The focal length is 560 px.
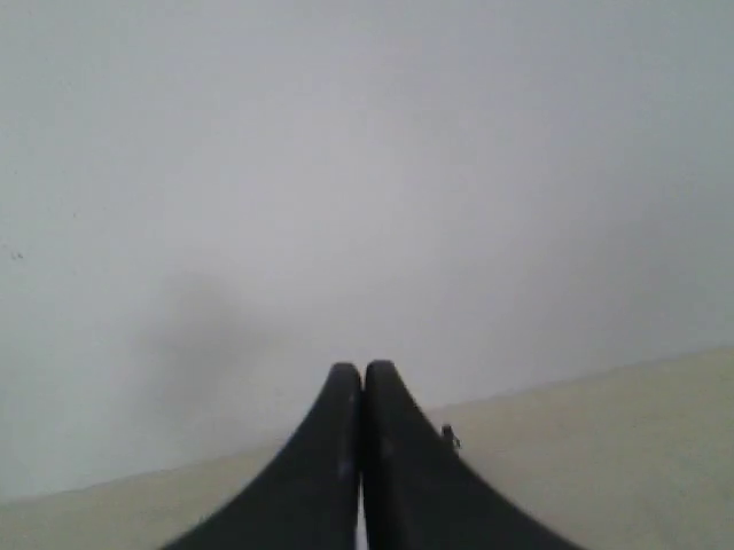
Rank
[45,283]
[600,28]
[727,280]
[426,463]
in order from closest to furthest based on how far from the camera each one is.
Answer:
[426,463], [600,28], [727,280], [45,283]

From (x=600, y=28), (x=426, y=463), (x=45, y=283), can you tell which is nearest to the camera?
(x=426, y=463)

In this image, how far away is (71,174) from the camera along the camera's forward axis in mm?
672

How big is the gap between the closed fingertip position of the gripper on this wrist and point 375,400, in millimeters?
23

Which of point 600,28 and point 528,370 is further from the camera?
point 528,370

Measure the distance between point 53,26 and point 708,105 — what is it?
0.701m

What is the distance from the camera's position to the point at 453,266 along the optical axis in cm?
65.4

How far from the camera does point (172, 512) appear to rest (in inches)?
26.07

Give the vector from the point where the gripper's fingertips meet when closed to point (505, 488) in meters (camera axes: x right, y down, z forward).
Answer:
(0.130, 0.188, 0.405)

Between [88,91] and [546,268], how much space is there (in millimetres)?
554

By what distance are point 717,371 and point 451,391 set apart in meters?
0.283

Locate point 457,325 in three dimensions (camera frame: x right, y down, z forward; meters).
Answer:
(0.109, 0.090, 0.670)

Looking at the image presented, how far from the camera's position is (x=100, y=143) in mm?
658

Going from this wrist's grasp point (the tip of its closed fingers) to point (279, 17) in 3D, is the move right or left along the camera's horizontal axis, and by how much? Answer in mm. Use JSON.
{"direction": "left", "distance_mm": 90}

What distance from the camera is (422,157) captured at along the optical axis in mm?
627

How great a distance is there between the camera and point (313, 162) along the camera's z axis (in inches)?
25.21

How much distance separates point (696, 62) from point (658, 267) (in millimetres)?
216

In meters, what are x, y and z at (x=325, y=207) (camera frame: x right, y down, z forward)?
(-0.046, -0.049, 0.652)

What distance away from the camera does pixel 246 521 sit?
0.064m

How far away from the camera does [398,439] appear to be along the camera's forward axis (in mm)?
85

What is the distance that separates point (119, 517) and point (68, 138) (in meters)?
0.456

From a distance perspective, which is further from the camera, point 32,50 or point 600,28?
point 32,50

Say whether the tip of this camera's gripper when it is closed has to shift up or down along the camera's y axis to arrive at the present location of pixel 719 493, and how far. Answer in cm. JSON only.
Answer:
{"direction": "down", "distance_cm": 15.8}

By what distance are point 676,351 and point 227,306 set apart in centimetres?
52.7

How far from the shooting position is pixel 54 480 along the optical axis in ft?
2.560

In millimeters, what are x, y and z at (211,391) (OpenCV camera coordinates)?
(-195, 180, 724)

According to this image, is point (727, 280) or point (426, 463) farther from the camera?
point (727, 280)
